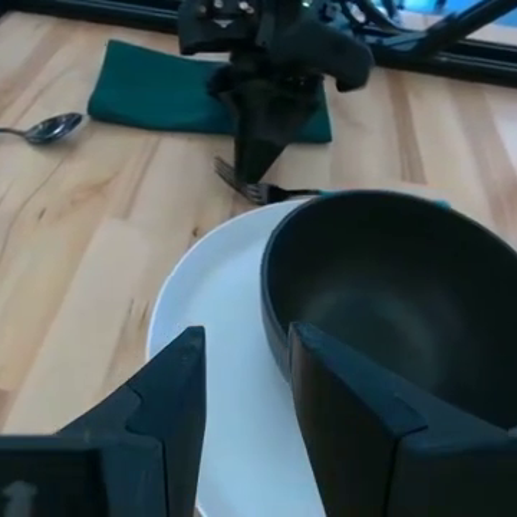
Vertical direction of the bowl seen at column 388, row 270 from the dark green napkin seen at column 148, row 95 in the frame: down
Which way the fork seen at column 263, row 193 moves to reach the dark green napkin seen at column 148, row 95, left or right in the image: left.
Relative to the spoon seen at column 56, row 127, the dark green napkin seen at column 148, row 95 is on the right in the image.
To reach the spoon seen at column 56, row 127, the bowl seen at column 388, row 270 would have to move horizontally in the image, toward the left.
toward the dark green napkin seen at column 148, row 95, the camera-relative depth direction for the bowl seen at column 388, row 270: farther
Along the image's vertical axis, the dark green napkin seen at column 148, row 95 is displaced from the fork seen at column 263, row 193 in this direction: up.
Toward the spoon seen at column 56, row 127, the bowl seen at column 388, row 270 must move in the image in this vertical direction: up.
